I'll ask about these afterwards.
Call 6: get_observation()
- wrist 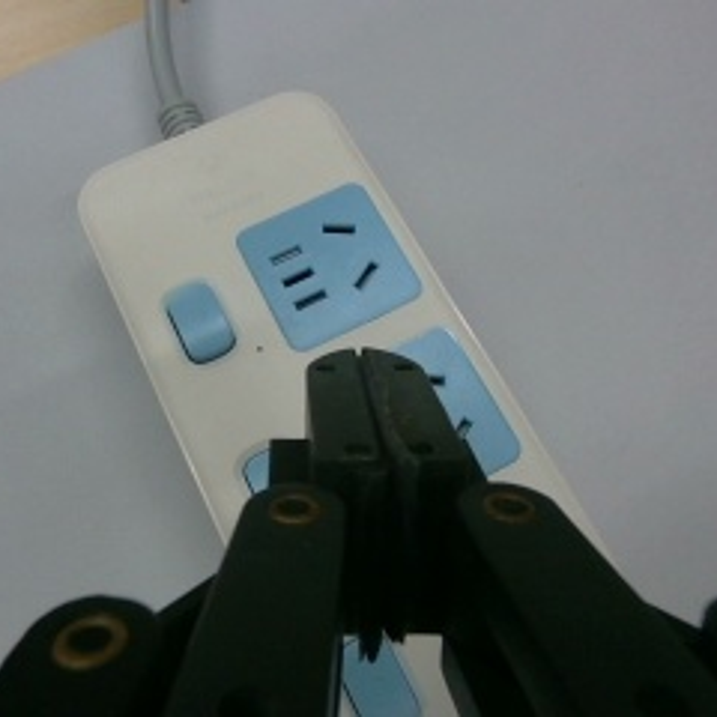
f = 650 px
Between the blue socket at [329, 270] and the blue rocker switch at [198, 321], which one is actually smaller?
blue rocker switch
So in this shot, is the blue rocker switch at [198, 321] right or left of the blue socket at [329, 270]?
left
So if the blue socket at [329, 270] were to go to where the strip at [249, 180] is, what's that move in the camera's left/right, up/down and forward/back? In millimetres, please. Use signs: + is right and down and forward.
[-20, -23, +9]
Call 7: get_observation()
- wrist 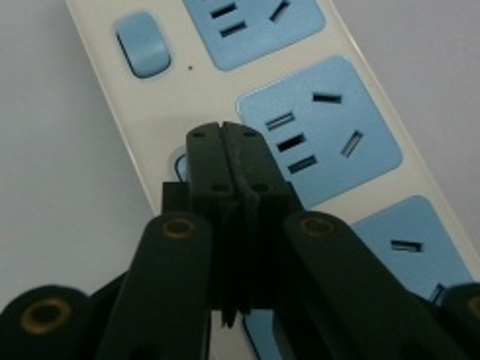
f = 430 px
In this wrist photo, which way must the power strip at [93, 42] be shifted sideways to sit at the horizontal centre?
right
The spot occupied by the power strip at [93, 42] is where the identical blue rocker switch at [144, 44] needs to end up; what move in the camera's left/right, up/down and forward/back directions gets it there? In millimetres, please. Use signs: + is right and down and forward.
[-15, -1, +3]
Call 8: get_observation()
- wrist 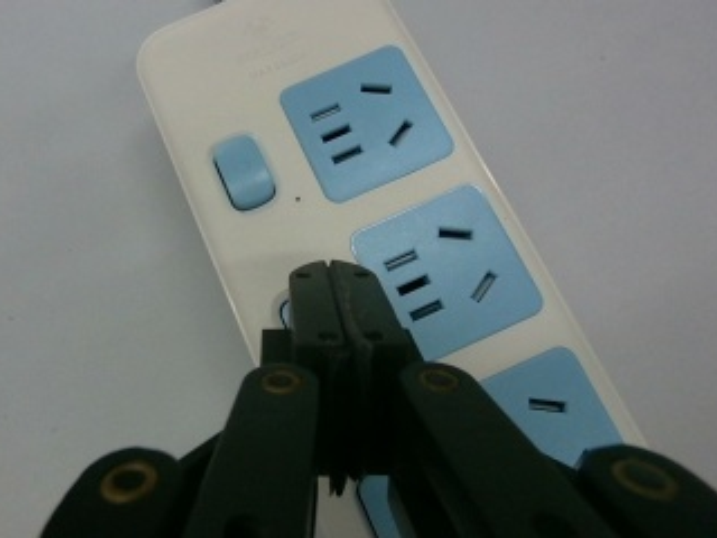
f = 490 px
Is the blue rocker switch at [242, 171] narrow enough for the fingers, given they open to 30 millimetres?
yep
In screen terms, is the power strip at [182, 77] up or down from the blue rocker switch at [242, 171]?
up
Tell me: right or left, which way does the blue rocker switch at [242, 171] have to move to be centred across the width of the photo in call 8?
right
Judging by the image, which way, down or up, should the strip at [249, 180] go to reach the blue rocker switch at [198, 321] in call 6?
down
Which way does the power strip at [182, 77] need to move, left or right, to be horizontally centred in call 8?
right
